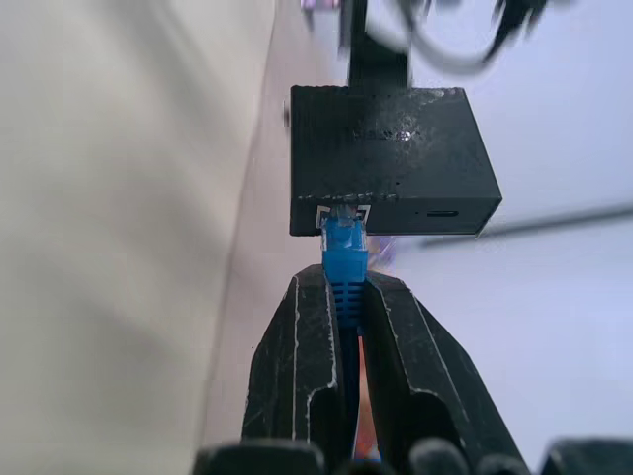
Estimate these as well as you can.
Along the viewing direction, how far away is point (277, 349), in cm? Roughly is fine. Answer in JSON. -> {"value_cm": 7}
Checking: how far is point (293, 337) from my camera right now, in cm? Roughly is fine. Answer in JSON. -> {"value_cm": 7}
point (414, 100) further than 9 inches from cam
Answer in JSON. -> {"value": false}
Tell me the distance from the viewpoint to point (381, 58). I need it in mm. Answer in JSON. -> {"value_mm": 153}
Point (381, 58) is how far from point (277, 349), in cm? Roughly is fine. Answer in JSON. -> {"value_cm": 13}
